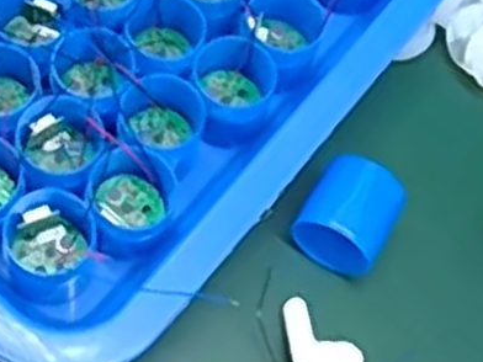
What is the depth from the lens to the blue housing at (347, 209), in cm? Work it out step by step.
Edge pixels: (377, 162), (318, 265)
True span parallel to the image plane ≈ 4.1 cm
Span in pixels = √((377 − 318)² + (265 − 162)²) = 119 px
Focal length ≈ 960 px
Distance = focal length × true span ÷ span in pixels = 960 × 4.1 ÷ 119 = 33.1 cm
